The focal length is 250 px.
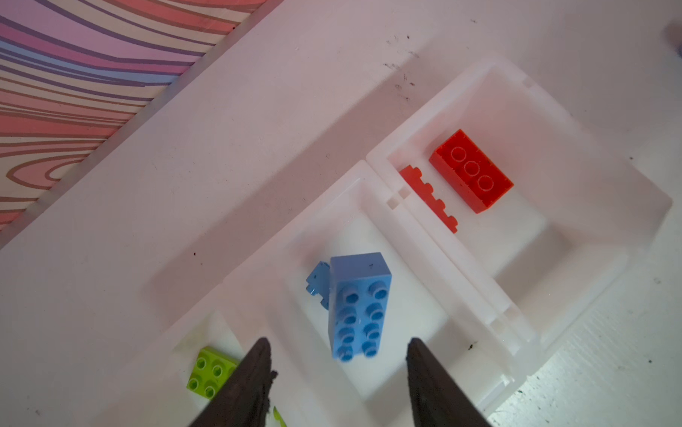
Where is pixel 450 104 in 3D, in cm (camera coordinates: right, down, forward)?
(7.9, -7.3, 18.2)

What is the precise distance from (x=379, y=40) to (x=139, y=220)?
0.320 m

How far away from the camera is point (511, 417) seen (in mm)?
206

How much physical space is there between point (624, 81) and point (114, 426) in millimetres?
499

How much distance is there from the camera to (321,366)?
217 mm

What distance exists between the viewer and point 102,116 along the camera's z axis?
29.2cm

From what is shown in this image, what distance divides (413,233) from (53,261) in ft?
1.214

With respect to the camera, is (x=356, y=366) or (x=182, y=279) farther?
(x=182, y=279)

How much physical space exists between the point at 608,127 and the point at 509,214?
5.06 inches

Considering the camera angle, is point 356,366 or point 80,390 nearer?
point 356,366

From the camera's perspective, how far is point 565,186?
0.192 metres

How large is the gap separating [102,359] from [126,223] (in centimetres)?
12.4

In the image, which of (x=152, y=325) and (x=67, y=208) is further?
(x=67, y=208)

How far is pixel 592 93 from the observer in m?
0.249

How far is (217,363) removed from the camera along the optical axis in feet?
0.715

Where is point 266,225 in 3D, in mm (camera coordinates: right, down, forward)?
(-74, 11, 253)

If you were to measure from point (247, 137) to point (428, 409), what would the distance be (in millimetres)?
271

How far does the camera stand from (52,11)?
0.216 m

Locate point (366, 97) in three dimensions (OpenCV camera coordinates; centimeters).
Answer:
(2.7, -11.7, 27.0)

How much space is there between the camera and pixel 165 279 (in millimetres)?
252

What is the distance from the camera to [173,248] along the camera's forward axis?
25.8 centimetres

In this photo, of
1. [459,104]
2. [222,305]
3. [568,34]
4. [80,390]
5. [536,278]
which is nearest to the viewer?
[222,305]

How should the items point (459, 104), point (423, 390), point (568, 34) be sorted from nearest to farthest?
point (423, 390) < point (459, 104) < point (568, 34)
